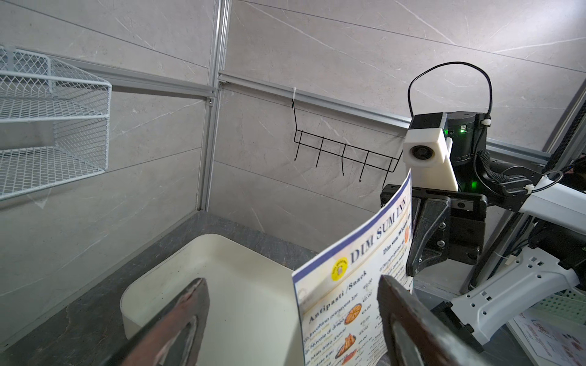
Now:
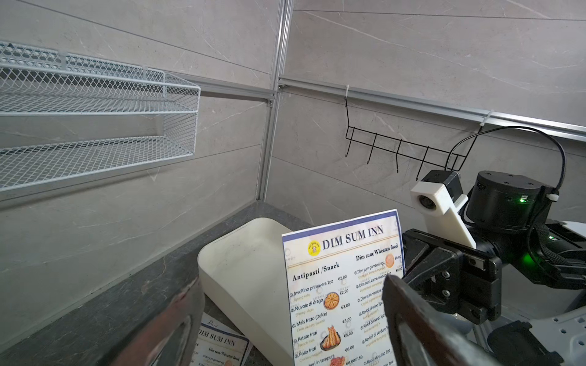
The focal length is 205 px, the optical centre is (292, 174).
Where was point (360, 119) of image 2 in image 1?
[307, 122]
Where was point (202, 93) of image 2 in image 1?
[116, 89]
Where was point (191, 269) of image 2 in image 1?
[112, 316]
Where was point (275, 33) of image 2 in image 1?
[213, 22]
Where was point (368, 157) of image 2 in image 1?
[316, 160]
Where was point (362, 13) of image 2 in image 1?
[306, 14]
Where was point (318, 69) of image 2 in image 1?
[262, 68]
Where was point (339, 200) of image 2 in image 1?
[289, 204]
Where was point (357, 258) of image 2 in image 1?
moved
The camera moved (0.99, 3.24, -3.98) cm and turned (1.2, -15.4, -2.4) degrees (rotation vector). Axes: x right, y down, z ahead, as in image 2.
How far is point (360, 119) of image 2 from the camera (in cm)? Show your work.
Same point in image 1: (307, 122)
Lens distortion: small
Without the rotation = (307, 122) rotated by (-1.2, 15.4, 2.4) degrees = (367, 126)
Parallax in x = 367 - 360 = 7 px, too small to triangulate
Depth by eye ≈ 70.3 cm
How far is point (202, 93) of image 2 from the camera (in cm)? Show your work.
Same point in image 1: (116, 89)
Lens distortion: small
Without the rotation = (116, 89) rotated by (-1.2, 15.4, 2.4) degrees = (199, 102)
Parallax in y = 102 - 93 = 9 px, too small to triangulate
Depth by eye ≈ 54.4 cm
